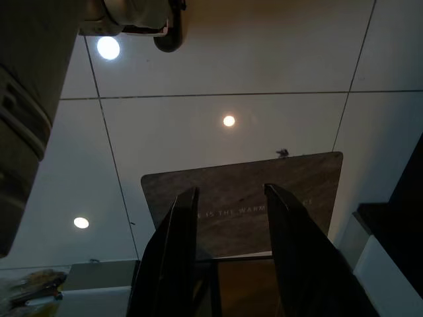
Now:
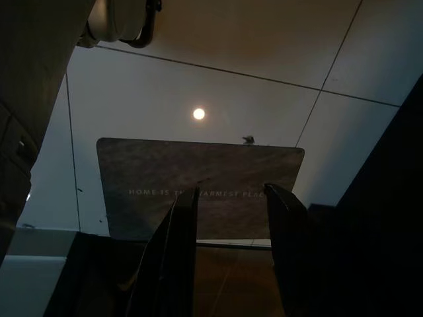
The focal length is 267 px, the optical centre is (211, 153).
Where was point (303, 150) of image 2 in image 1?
[340, 153]
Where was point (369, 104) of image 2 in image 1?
[406, 95]
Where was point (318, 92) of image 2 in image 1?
[347, 94]
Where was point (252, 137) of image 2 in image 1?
[285, 149]
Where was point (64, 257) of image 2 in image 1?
[129, 286]
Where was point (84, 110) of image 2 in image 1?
[125, 154]
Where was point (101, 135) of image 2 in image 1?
[144, 172]
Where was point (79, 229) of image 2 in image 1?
[137, 258]
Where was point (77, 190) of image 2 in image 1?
[130, 224]
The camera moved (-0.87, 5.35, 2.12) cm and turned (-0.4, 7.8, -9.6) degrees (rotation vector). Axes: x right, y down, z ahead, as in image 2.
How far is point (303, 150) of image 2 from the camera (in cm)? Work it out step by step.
Same point in image 1: (340, 153)
Lens distortion: small
Without the rotation = (340, 153) rotated by (0.4, -7.8, 9.6) degrees = (296, 169)
Parallax in y = 169 - 150 = 19 px
Pixels from centre = 169 - 153 = 16 px
Depth = (focal length × move down - pixels from centre × move ahead) / parallax = (267 × 5.35 - 16 × 2.12) / 19 = (1428.45 - 33.92) / 19 = 1394.53 / 19 = 73.4 cm
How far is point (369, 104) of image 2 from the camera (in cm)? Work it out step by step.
Same point in image 1: (406, 95)
Lens distortion: small
Without the rotation = (406, 95) rotated by (0.4, -7.8, 9.6) degrees = (362, 126)
Parallax in y = 126 - 104 = 22 px
Pixels from centre = 126 - 153 = -27 px
Depth = (focal length × move down - pixels from centre × move ahead) / parallax = (267 × 5.35 - (-27) × 2.12) / 22 = (1428.45 - (-57.24)) / 22 = 1485.69 / 22 = 67.5 cm
